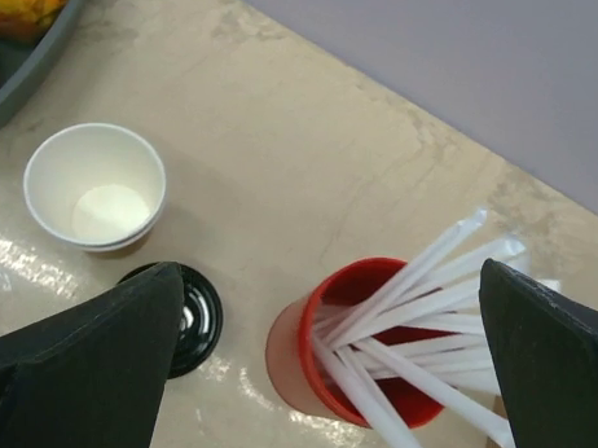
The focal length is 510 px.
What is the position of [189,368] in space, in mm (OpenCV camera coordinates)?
(-83, 109, 396)

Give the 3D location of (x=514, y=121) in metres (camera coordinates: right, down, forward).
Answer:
(0.224, -0.107, 0.511)

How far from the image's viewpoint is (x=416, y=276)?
0.325 m

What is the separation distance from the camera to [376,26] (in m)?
0.492

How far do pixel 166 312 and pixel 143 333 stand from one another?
0.052ft

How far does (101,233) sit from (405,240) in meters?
0.281

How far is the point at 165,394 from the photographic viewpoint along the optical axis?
0.420m

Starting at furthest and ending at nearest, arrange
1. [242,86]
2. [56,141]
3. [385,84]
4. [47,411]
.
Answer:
[385,84] → [242,86] → [56,141] → [47,411]

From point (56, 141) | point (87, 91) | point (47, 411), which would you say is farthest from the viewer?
point (87, 91)

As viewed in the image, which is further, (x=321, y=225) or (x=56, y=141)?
(x=321, y=225)

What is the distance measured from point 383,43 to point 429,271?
0.922ft

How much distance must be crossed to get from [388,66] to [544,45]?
0.529ft

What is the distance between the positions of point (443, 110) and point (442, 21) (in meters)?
0.118

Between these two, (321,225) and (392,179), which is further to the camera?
(392,179)

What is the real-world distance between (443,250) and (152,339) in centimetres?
22.2

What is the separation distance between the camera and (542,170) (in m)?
0.553

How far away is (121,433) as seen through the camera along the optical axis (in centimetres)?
11.0

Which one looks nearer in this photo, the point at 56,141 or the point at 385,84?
the point at 56,141

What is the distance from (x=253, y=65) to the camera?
52.6 cm

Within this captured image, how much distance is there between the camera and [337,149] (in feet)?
1.704

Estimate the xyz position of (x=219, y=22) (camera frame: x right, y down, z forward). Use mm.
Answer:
(-83, -210, 531)

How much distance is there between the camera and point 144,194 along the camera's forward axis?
1.449 feet

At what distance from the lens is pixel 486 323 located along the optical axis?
0.141 meters
